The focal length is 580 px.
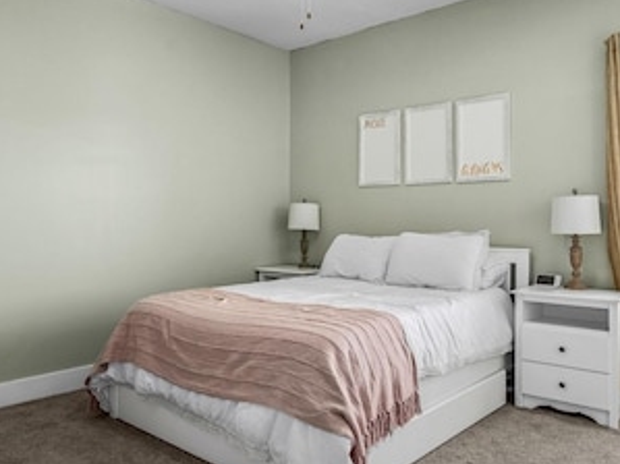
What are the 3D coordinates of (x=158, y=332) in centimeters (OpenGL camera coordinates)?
(-75, -50, -292)

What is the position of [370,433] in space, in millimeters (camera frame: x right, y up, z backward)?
(245, -810, -2317)

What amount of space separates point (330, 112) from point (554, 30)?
1.95 m

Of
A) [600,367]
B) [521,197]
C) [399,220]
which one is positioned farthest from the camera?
[399,220]

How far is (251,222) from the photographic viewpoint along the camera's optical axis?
5075mm

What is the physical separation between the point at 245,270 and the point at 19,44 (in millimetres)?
2392

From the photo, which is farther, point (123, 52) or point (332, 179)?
point (332, 179)

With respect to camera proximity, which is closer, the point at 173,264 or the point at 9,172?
the point at 9,172

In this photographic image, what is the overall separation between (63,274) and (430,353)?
2.42 meters

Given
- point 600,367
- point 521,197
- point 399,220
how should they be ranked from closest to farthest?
1. point 600,367
2. point 521,197
3. point 399,220

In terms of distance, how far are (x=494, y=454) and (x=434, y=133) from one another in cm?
240

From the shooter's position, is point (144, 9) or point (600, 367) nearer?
point (600, 367)

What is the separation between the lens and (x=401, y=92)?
14.9 feet

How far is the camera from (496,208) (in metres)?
4.03

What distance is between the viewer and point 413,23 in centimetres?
447

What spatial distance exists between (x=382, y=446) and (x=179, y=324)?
1111 millimetres

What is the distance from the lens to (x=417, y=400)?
2.64 meters

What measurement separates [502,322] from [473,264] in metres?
0.39

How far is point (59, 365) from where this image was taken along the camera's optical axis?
12.5ft

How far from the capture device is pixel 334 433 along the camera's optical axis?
2173 millimetres

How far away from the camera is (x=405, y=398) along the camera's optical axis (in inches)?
100

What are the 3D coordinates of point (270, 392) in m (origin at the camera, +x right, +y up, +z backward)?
(-0.16, -0.65, -2.36)

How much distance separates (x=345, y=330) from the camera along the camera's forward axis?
2.45 m
